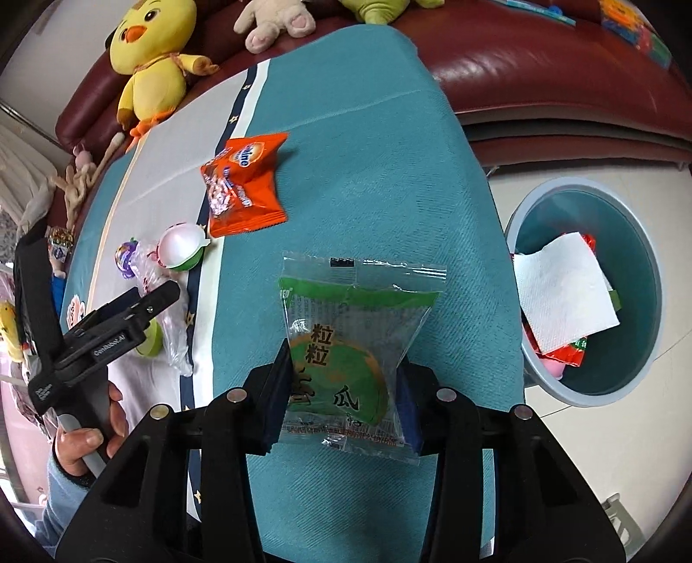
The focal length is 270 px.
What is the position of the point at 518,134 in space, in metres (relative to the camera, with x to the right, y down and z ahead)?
(0.383, -0.315, 0.418)

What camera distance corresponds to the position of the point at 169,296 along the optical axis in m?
0.182

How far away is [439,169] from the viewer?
0.171 m

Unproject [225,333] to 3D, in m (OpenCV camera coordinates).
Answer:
(-0.093, 0.043, 0.196)

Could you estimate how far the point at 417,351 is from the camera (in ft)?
0.484

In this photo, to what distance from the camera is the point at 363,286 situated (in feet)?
0.300

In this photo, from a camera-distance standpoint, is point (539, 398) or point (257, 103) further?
point (539, 398)

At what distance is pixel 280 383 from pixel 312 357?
0.65 inches

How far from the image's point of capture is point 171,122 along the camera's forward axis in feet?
1.289

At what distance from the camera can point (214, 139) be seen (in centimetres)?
29.3

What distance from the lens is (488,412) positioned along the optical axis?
0.226 feet

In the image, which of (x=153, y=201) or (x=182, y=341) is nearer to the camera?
(x=182, y=341)

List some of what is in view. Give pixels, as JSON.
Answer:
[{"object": "grey trash bin", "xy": [592, 295]}]

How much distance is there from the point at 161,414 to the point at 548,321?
29.6 cm

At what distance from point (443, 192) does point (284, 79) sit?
0.972ft

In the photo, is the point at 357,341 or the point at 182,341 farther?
the point at 182,341

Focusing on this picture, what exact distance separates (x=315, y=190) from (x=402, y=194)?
0.071 m

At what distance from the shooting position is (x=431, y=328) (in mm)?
148
